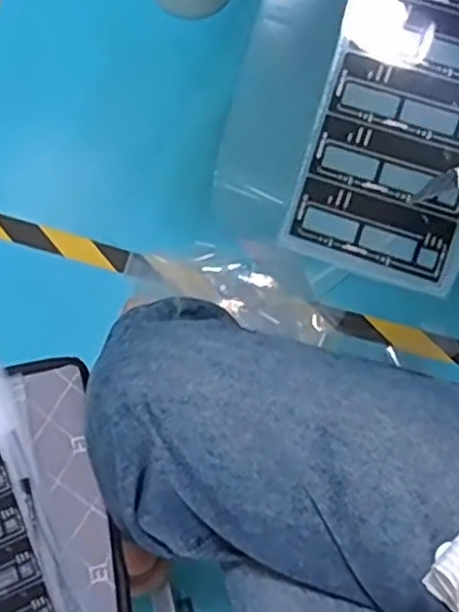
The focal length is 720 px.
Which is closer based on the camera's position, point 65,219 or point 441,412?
point 441,412

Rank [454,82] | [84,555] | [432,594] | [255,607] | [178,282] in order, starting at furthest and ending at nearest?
[178,282]
[84,555]
[255,607]
[432,594]
[454,82]

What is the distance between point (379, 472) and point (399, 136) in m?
0.211

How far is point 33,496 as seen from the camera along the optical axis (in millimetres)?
608

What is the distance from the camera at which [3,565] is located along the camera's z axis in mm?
596

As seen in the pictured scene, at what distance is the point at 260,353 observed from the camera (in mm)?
488

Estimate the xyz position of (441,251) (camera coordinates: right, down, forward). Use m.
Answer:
(0.117, -0.030, 0.388)

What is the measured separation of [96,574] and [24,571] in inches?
2.19

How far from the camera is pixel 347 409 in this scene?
46.8 centimetres

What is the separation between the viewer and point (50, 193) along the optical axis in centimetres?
115.0

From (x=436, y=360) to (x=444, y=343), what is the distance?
30 millimetres

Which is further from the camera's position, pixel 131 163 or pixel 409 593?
pixel 131 163

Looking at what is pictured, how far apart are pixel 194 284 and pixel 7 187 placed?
34.6 centimetres

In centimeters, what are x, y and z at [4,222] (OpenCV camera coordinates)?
(-35.0, -13.3, 114.8)

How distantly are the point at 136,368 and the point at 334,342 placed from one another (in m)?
0.559

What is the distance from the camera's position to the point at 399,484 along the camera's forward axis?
17.95 inches

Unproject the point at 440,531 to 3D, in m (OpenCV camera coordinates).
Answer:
(0.134, 0.142, 0.454)

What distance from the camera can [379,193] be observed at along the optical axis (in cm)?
39.3

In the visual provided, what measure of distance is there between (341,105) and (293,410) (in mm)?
192

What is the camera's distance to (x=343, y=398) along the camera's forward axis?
0.472 m

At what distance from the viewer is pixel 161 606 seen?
889mm

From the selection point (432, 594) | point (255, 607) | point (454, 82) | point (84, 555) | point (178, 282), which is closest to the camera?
point (454, 82)
